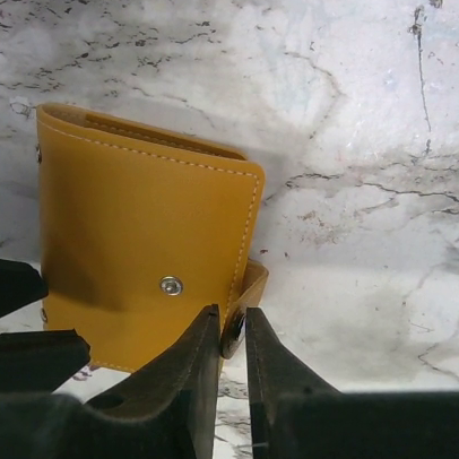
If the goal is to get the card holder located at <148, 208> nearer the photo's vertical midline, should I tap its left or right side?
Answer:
Left
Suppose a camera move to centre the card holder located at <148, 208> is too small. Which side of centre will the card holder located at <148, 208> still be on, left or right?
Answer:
Left
